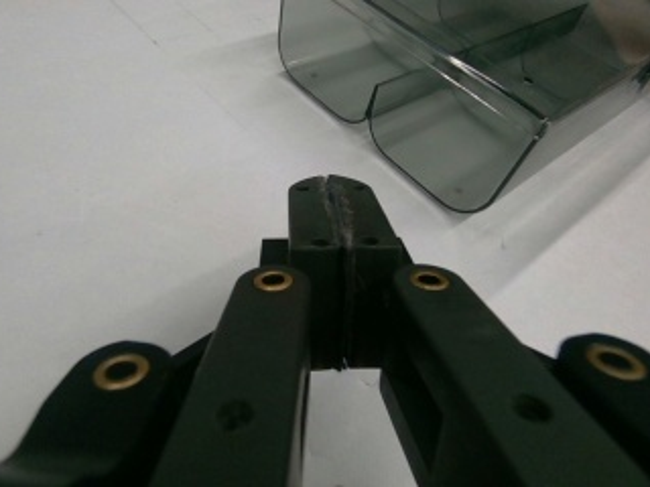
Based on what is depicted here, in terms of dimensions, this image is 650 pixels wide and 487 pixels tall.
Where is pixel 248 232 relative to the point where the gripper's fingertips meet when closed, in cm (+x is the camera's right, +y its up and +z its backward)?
(-2.5, -0.1, -4.2)

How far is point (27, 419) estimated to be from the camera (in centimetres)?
10.1

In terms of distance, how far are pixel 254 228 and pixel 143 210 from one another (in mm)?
38

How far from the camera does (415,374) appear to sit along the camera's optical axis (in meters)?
0.075

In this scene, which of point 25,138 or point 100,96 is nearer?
point 25,138

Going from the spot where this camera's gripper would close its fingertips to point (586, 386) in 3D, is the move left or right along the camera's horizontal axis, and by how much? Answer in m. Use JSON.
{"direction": "right", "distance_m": 0.036}

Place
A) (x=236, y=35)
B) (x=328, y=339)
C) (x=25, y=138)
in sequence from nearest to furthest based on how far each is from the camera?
(x=328, y=339) < (x=25, y=138) < (x=236, y=35)

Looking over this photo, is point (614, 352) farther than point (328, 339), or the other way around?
point (328, 339)

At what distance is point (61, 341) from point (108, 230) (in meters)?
0.039

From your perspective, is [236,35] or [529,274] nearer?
[529,274]

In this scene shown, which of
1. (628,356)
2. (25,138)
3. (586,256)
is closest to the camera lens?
(628,356)

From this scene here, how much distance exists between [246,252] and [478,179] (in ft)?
0.267

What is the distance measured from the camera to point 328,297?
0.288 ft

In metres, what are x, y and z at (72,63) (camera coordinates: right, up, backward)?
(-0.110, 0.078, -0.185)

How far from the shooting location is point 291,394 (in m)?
0.054

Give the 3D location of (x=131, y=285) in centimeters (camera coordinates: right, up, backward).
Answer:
(-5.8, -1.2, -12.9)

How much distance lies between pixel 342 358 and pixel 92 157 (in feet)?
0.402

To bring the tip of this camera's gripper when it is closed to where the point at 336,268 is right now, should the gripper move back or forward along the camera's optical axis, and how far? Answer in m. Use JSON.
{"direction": "back", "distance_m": 0.021}

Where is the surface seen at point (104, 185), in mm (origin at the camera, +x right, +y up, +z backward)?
(-77, 20, -149)

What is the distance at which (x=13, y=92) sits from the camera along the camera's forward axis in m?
0.168

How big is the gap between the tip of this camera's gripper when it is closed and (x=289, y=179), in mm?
65

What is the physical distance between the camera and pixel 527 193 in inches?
7.53

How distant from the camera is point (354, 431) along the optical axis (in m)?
0.116

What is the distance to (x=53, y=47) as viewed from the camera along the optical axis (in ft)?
0.623

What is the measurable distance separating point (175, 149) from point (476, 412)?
0.483ft

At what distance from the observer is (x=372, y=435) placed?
117 mm

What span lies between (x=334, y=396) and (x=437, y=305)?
0.059 metres
